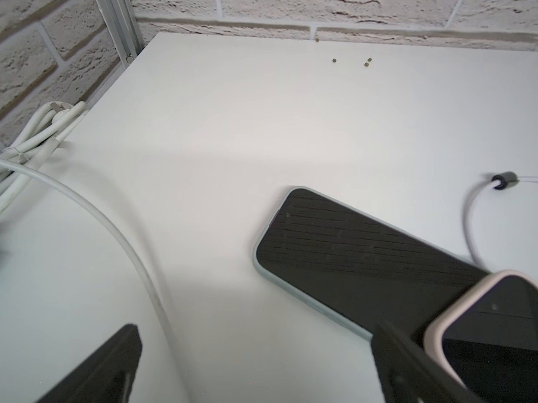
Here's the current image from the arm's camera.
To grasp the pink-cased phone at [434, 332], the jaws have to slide right.
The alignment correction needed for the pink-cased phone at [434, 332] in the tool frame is 0.09m right and 0.04m down.
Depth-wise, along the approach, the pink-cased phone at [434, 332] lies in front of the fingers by 0.02m.
